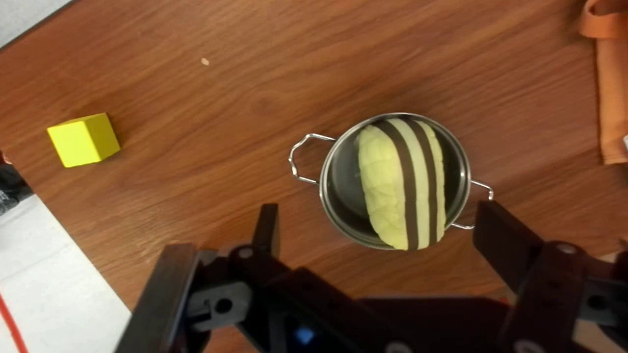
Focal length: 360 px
### What's the range from the camera to the point at (x=585, y=249)?
0.286 m

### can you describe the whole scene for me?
a metal pot with two wire handles sits on a wood-grain surface, with a soft yellow object with dark stripes inside it. a yellow block is off to the left, and something orange is at the upper right edge. dark gripper parts show along the bottom of the view.

### At what distance from the camera does the point at (x=408, y=242) appear?
0.234 m

### How far would I have to move to get from the bowl at (x=344, y=167) to the point at (x=569, y=174) in a straight line?
0.164 m

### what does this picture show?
it's a view from above a gripper, looking down at a wooden surface with a striped yellow object in a small metal pot and a yellow block nearby.

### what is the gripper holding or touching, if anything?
nothing that i can see

### Next: depth of the bowl at (x=344, y=167) minus depth of the yellow toy at (x=402, y=187).
0.055 m

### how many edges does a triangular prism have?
a triangular prism has nine edges.

